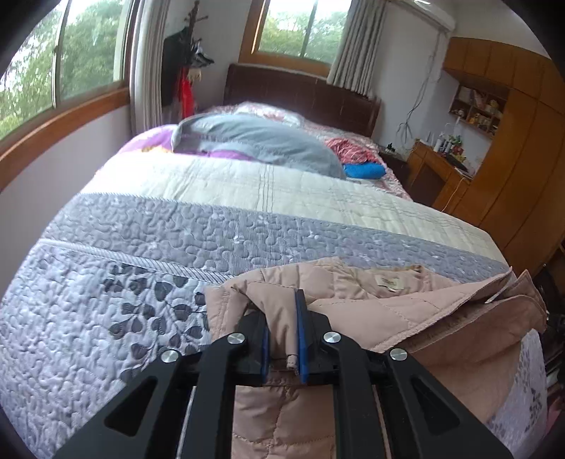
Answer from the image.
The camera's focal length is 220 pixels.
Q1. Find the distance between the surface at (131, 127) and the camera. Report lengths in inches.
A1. 47 in

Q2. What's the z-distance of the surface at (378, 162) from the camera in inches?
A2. 56 in

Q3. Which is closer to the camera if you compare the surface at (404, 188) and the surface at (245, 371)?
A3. the surface at (245, 371)

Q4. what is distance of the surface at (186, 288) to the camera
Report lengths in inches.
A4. 10 in

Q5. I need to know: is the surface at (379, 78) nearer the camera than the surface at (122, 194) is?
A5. no

